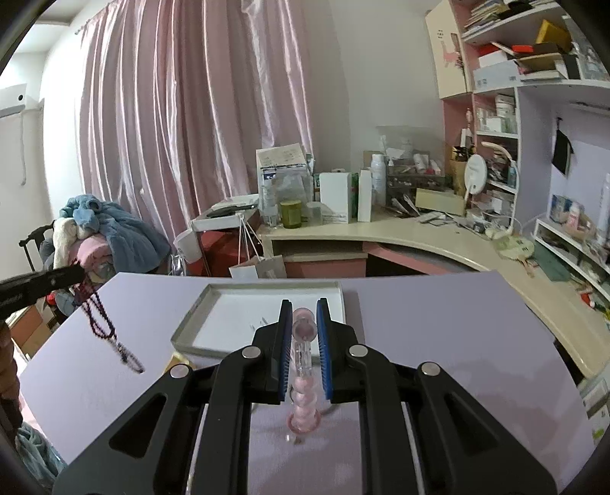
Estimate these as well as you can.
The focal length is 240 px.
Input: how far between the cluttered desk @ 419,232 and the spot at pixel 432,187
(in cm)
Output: 37 cm
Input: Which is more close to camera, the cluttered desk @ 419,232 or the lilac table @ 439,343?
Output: the lilac table
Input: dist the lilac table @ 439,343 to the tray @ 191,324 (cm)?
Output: 45 cm
